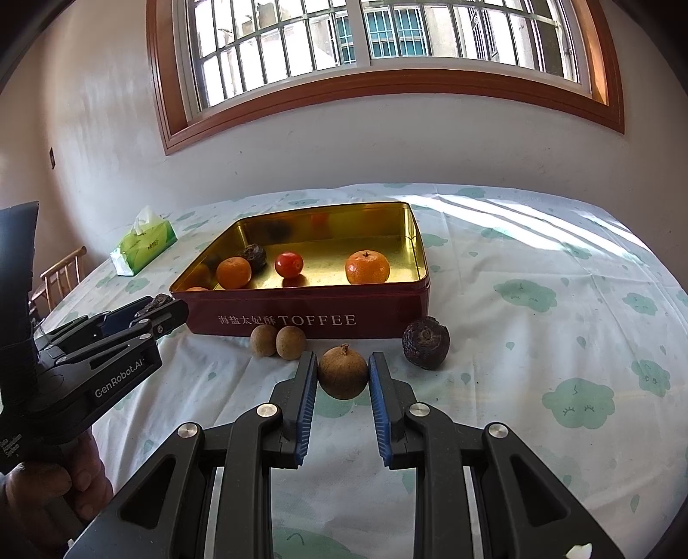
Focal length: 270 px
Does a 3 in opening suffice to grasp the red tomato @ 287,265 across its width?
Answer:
Yes.
